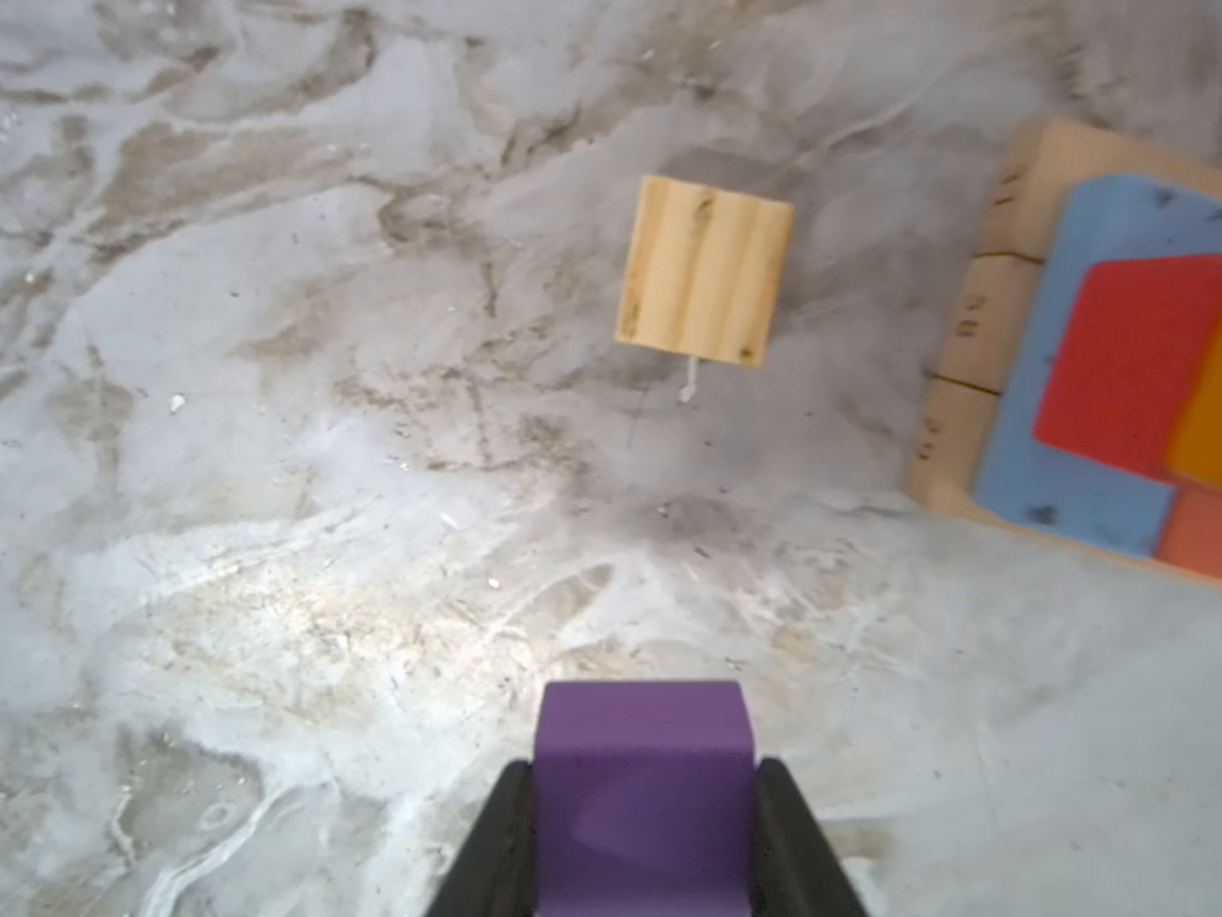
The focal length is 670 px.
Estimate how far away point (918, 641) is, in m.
0.16
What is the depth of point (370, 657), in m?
0.15
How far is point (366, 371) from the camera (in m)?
0.14
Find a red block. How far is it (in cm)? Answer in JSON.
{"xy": [1121, 359], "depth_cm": 10.4}
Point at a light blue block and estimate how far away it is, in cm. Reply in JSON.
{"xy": [1039, 460], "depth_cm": 12.3}
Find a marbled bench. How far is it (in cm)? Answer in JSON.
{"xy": [116, 441], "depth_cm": 14.5}
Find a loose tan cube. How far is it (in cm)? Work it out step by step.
Pixel: (705, 269)
Opposite edges: (628, 256), (778, 288)
Size in the image = √((778 - 628)² + (288 - 256)²) = 153 px
Physical size ≈ 3.0 cm
Distance = focal length · physical size / size in the image = 670 · 3.0 / 153 = 13.1 cm
